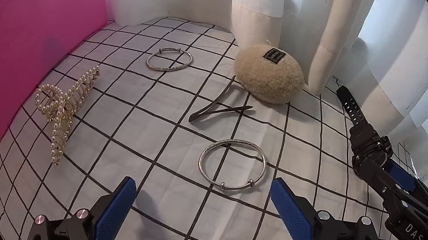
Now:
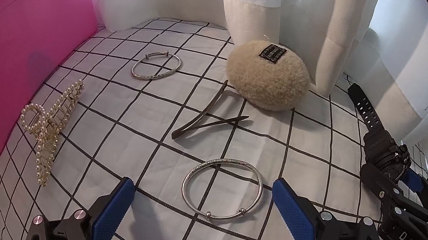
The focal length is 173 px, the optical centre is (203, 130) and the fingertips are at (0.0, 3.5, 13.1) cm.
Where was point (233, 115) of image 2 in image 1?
[240, 104]
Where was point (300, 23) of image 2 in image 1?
[298, 32]
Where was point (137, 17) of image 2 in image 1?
[147, 14]
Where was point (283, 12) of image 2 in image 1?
[284, 21]
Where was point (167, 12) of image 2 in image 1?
[176, 12]
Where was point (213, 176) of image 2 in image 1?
[225, 154]
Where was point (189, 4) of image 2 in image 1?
[198, 7]
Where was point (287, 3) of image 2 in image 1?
[288, 13]
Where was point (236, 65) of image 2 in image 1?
[243, 64]
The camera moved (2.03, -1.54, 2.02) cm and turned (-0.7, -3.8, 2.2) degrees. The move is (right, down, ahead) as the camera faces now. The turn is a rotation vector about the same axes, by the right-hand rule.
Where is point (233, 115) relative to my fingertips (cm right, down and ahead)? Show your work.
Match in image 1: (240, 104)
Lens distortion: small
Without the rotation = (240, 104) rotated by (0.7, 3.8, -2.2) degrees = (251, 100)
Disparity in x = 251 - 233 = 18 px
Pixels from centre = 251 - 203 = 48 px
Depth = (focal length × move right - pixels from centre × move ahead) / disparity = (173 × 2.03 - 48 × 2.02) / 18 = (351.19 - 96.96) / 18 = 254.23 / 18 = 14.1 cm
Right of the camera = (x - centre x) × depth / focal length = (233 - 203) × 14.1 / 173 = 2.4 cm
Down from the camera = (y - centre y) × depth / focal length = (115 - 130) × 14.1 / 173 = -1.2 cm
Offset = (right, down, depth) - fingertips = (2.4, -1.2, 14.1) - (0.0, 3.5, 13.1) = (2.4, -4.7, 1.0) cm
Between the fingers? no
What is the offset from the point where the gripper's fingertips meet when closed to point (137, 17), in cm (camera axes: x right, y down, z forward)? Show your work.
Match in image 1: (147, 14)
Lens distortion: too large to triangulate
Depth ≈ 22.6 cm
Right of the camera ≈ -11.0 cm
Down from the camera ≈ -18.8 cm
Offset = (right, down, depth) - fingertips = (-11.0, -18.8, 22.6) - (0.0, 3.5, 13.1) = (-11.0, -22.3, 9.5) cm
Between the fingers? no
